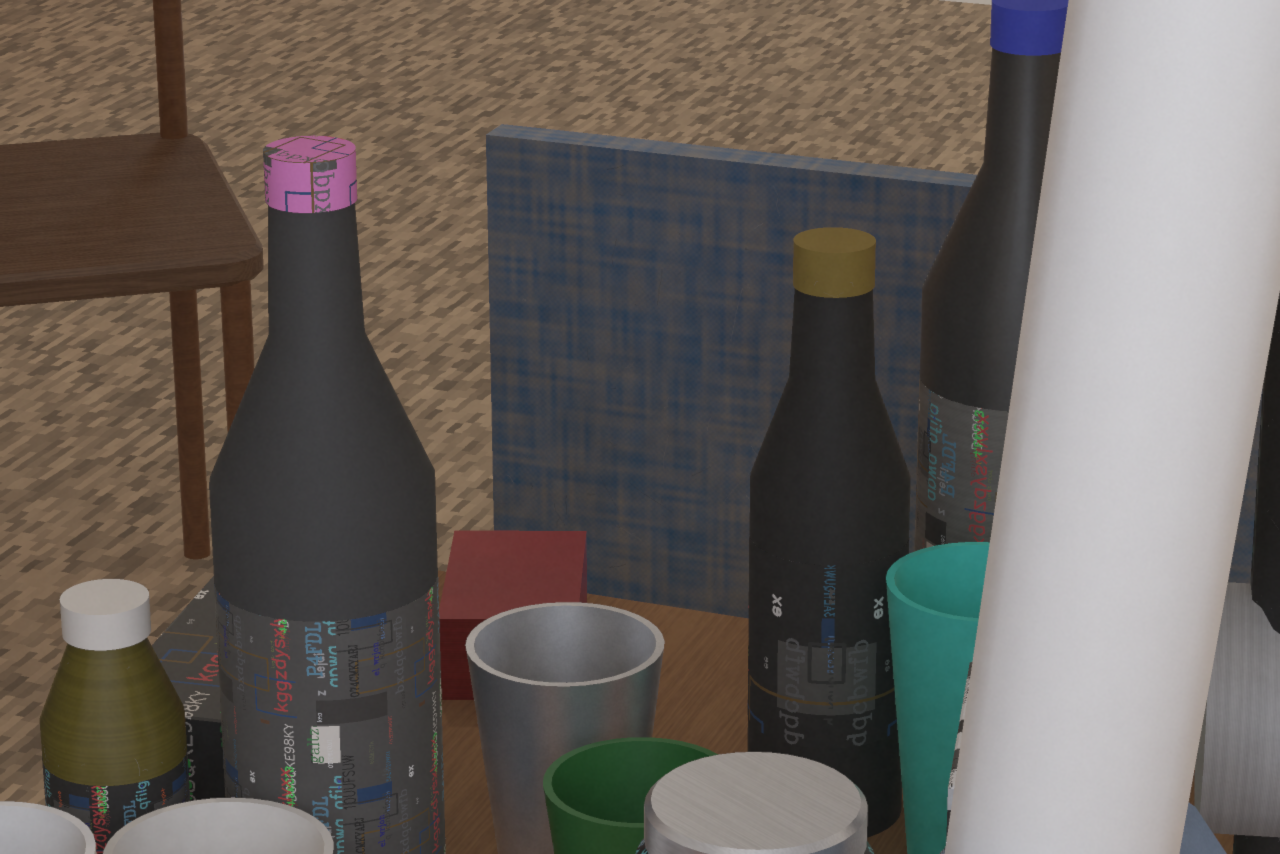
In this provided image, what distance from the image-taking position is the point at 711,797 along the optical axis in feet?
3.287

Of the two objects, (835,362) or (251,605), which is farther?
(835,362)

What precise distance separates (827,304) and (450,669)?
0.269m

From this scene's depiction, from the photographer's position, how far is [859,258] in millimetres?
1230

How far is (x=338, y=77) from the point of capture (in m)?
5.354

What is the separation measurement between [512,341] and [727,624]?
282mm

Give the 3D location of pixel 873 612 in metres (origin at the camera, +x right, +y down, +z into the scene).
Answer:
(0.087, 0.069, 1.266)

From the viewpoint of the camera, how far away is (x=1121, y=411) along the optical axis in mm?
843

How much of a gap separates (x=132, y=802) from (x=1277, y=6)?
531mm

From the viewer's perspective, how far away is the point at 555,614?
1279mm

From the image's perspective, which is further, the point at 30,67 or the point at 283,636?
the point at 30,67

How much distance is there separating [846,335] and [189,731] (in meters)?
0.278

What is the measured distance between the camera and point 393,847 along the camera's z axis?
1.165 m

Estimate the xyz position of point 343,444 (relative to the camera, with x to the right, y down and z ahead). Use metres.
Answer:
(-0.097, 0.006, 1.115)

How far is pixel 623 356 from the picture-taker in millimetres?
1692

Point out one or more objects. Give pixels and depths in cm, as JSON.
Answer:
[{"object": "bottle", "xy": [327, 544], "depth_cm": 111.6}]

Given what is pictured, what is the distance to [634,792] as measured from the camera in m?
1.211

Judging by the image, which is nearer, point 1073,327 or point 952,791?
point 1073,327
